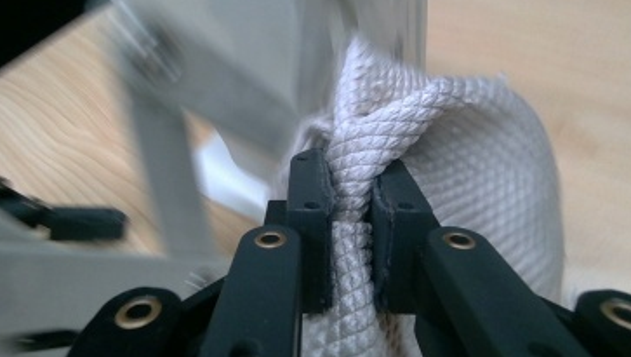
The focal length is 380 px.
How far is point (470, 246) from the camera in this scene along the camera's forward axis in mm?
70

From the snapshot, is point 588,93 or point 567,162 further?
point 588,93

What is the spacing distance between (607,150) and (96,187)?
0.311 metres

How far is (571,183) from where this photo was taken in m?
0.189

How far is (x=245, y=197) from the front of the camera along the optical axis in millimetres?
227

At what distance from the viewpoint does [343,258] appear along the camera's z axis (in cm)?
8.3

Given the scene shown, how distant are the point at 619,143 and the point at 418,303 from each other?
18.8 cm

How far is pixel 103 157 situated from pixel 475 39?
28.5 cm

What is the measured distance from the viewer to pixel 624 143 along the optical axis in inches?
7.71

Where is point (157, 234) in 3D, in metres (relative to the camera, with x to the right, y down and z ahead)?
(-0.095, 0.033, 0.226)

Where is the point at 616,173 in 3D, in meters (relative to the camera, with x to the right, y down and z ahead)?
(0.149, -0.003, 0.187)

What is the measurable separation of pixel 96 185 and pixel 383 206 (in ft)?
0.810

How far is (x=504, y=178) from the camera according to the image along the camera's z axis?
110 millimetres

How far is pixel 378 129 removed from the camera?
0.297 feet

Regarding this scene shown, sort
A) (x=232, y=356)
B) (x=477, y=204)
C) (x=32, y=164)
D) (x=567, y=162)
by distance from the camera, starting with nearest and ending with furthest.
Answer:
(x=232, y=356) → (x=477, y=204) → (x=567, y=162) → (x=32, y=164)

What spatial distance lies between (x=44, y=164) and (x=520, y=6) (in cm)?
38.3

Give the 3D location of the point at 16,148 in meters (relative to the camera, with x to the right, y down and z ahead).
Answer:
(-0.249, -0.025, 0.310)

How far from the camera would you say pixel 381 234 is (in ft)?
0.265

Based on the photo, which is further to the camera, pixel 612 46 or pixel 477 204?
pixel 612 46

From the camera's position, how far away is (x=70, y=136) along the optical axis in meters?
0.303

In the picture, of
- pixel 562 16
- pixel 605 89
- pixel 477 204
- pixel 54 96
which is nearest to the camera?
pixel 477 204

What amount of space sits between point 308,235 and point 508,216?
0.065m

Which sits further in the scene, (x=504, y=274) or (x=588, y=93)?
(x=588, y=93)
